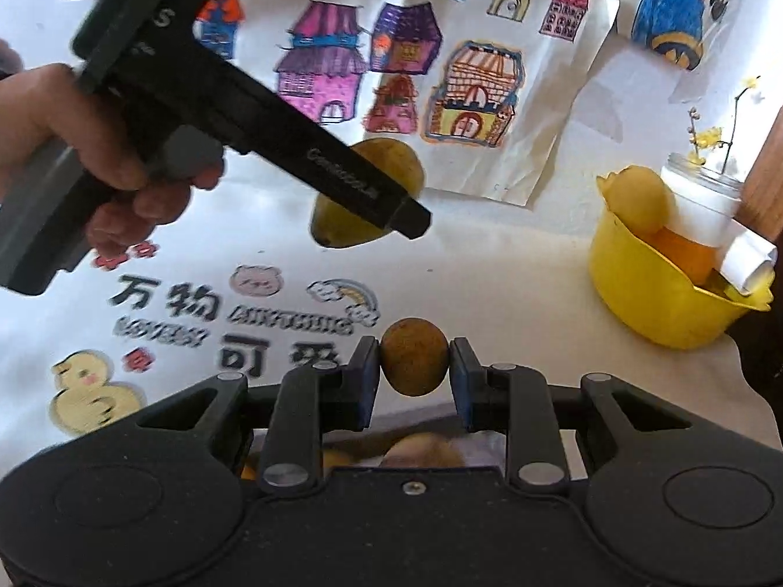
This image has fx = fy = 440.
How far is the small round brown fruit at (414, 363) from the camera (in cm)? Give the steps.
True span ≈ 2.4 cm
Edges: (414, 317), (414, 396)
Span in the image = 396 − 317 = 79 px
Distance from the camera = focal length × true span / span in the image = 440 × 2.4 / 79 = 13.4 cm
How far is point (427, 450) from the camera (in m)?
0.200
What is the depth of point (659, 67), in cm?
37.1
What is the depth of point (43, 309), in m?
0.224
